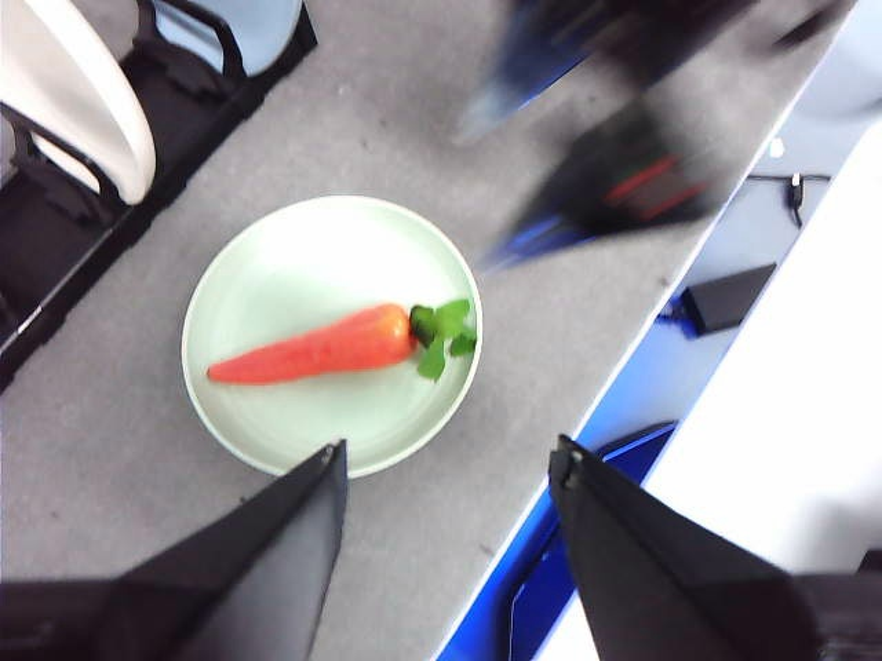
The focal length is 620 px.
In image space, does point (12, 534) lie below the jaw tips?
Yes.
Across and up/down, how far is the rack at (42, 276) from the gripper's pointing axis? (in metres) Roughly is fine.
0.30 metres to the left; 0.05 metres down.
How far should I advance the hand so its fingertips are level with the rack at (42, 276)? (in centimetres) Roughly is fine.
Approximately 32 centimetres.
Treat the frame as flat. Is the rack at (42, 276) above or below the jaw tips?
Above.
